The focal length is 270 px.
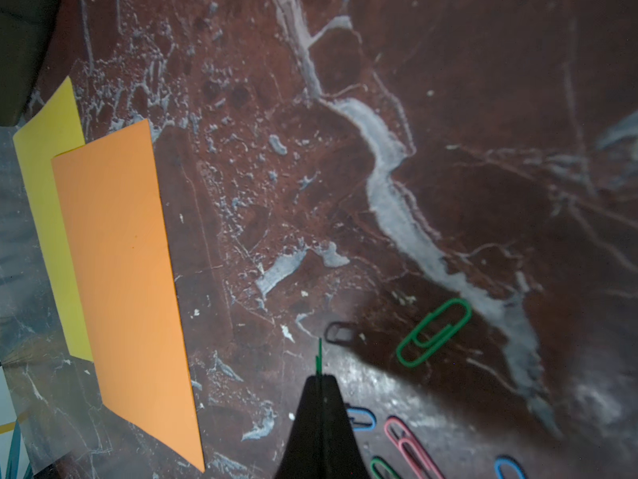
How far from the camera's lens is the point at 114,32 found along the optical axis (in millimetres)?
151

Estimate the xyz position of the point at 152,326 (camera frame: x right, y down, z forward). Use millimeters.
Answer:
(-114, 55, 184)

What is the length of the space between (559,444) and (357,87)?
115mm

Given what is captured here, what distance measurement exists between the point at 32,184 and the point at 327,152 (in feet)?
1.06

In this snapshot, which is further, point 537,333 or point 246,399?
point 246,399

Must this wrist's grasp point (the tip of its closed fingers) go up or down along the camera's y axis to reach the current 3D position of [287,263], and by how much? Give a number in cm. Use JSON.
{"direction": "up", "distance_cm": 4.0}

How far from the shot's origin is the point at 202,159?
13.2 centimetres

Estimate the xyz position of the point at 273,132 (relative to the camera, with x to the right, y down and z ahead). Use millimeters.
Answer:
(-18, -40, 108)

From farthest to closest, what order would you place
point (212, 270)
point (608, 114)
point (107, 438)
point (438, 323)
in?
point (107, 438) → point (212, 270) → point (438, 323) → point (608, 114)

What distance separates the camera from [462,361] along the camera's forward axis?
3.37 inches

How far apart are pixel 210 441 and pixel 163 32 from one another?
0.22 m

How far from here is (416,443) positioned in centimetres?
9.9

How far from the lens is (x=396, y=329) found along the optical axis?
9.5 centimetres

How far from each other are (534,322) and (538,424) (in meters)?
0.03

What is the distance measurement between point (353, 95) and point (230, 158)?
6.3 cm

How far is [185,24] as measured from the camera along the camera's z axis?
0.12 meters

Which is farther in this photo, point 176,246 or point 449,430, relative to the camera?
point 176,246

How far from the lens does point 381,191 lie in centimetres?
9.0

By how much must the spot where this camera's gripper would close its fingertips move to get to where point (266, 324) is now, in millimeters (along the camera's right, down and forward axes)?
(-25, -12, 32)

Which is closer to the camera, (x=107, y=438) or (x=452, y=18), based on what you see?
(x=452, y=18)

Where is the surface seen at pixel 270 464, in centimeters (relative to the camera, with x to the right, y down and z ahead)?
(-2.6, 11.1, 14.4)

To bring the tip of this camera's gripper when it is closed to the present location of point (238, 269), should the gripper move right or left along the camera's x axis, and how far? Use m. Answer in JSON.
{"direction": "left", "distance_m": 0.040}

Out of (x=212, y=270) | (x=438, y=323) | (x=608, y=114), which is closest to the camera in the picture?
(x=608, y=114)

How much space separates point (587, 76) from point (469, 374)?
80 mm

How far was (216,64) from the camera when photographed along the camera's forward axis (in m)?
0.12

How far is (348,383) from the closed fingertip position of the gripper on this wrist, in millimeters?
19

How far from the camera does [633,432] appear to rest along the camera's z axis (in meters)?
0.07
